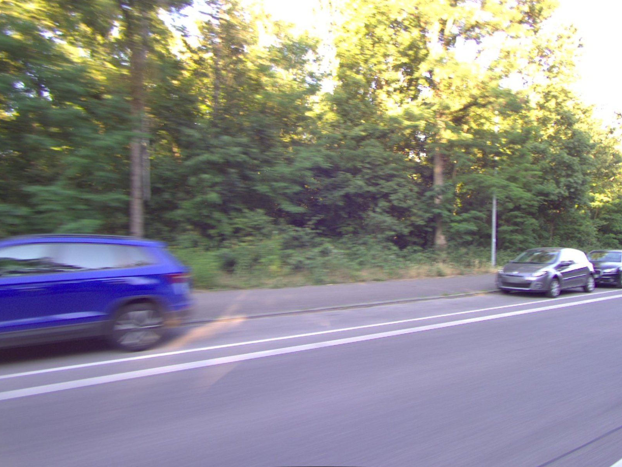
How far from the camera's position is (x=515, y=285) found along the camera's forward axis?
1157 centimetres

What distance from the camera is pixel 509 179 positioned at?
17.0m

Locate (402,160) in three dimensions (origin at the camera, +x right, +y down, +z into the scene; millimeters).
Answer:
(4570, -3459, 18896)

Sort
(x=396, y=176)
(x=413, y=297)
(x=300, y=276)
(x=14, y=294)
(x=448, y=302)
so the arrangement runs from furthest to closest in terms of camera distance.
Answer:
1. (x=396, y=176)
2. (x=300, y=276)
3. (x=413, y=297)
4. (x=448, y=302)
5. (x=14, y=294)

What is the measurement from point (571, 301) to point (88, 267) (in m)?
10.5

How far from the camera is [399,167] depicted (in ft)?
60.1

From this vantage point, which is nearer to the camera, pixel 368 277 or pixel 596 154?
pixel 368 277

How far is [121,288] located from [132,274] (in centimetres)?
25

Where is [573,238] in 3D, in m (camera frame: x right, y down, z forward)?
(19.98, 0.37, 28.59)

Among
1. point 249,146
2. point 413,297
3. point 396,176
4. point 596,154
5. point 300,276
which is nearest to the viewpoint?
point 413,297

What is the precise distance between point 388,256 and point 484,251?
718 cm

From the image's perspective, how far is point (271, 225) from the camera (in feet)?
50.1

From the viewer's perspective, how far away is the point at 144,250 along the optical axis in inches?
227

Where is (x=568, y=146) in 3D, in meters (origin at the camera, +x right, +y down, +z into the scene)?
(16.23, -5.26, 23.71)

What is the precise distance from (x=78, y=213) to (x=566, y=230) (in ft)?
105

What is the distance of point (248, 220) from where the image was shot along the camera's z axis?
14292 mm

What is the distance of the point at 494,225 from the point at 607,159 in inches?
559

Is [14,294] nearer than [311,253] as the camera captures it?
Yes

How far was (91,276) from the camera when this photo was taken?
5219mm

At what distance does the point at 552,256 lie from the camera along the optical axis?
11721mm

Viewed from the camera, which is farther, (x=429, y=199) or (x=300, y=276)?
(x=429, y=199)

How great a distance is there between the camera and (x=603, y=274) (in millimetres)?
14076

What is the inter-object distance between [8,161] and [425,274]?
53.4 ft
